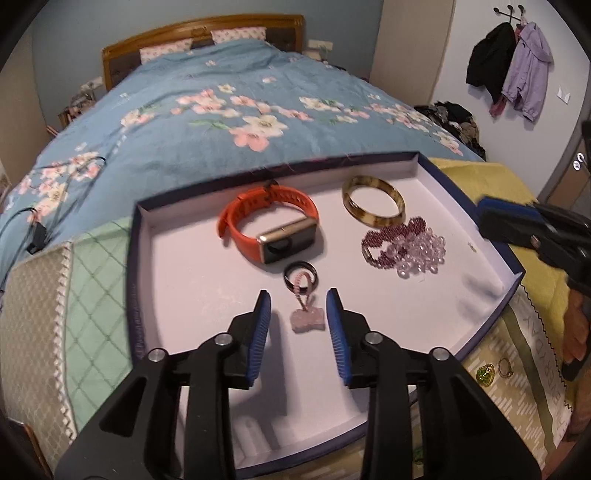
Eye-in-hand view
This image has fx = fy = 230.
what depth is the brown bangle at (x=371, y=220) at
18 centimeters.
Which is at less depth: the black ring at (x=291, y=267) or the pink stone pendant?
The pink stone pendant.
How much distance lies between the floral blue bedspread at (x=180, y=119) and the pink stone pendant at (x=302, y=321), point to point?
46 centimeters.
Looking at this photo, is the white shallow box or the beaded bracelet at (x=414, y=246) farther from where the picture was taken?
The beaded bracelet.
